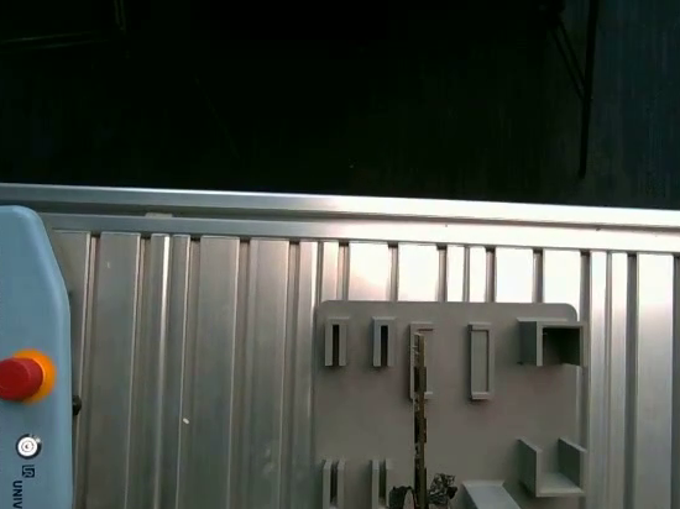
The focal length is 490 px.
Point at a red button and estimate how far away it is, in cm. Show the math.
Location: (19, 377)
Opposite edges: (18, 358), (18, 400)
Size in pixels = 400 - 358 = 42 px
Physical size ≈ 2.8 cm
Depth = focal length * physical size / size in pixels = 490 * 2.8 / 42 = 32.7 cm
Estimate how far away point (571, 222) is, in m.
0.40
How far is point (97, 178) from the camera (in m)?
1.16
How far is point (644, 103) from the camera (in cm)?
123.4
